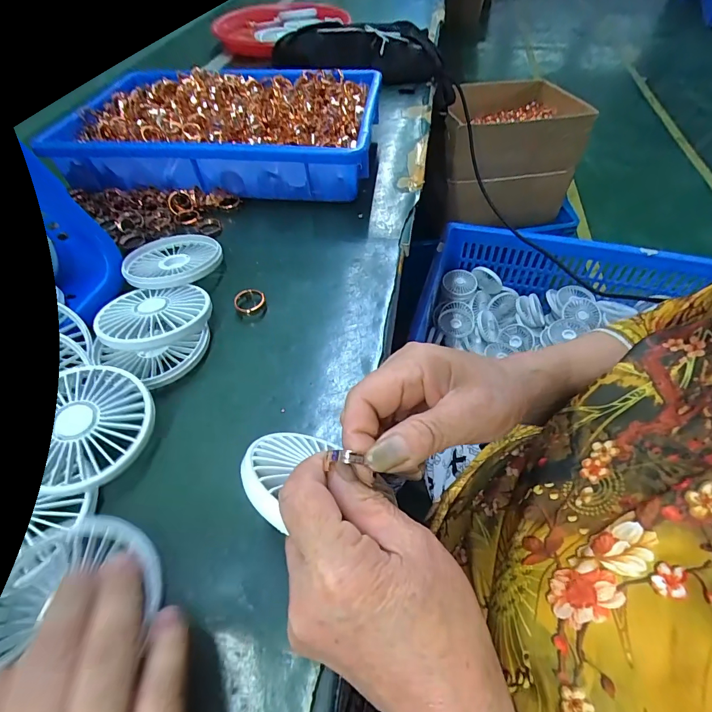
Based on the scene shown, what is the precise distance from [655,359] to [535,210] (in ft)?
3.328

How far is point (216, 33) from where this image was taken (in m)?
0.678

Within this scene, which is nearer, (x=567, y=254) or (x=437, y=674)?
(x=437, y=674)

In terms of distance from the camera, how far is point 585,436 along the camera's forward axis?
0.208 metres

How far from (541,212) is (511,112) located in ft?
0.946

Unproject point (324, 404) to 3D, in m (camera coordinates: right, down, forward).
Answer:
(-0.023, 0.036, 0.289)

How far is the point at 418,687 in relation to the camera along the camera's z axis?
141 millimetres

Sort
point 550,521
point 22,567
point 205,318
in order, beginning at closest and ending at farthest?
point 550,521, point 22,567, point 205,318

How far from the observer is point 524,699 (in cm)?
15.1

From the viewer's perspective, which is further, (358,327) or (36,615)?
(358,327)

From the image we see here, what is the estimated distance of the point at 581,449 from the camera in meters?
0.206

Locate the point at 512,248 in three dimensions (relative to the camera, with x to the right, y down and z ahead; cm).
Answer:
(37.1, -25.6, 93.1)

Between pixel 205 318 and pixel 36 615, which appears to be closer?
pixel 36 615

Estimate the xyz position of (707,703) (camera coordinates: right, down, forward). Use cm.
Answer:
(10.2, 10.1, 11.4)

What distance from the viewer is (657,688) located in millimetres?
124

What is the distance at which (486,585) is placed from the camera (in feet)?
0.797

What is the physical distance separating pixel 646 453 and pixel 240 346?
0.912ft

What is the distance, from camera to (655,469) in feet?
0.576

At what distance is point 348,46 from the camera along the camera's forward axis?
630mm

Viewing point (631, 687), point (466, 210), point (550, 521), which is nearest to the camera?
point (631, 687)

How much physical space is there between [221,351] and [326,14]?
735 millimetres

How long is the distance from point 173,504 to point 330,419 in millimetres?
113

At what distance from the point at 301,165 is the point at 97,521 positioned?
1.114ft
